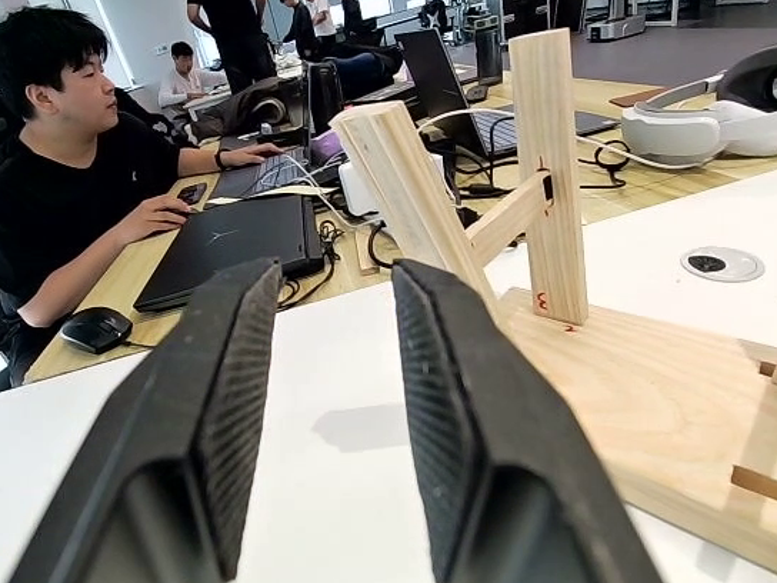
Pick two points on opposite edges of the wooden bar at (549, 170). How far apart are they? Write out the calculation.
True span ≈ 20.3 cm
Edge pixels: (538, 34), (562, 320)
Span in pixels = sqrt((562 - 538)^2 + (320 - 34)^2) = 287 px
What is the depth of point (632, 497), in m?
0.225
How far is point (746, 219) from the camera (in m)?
0.437
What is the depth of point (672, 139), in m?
0.563
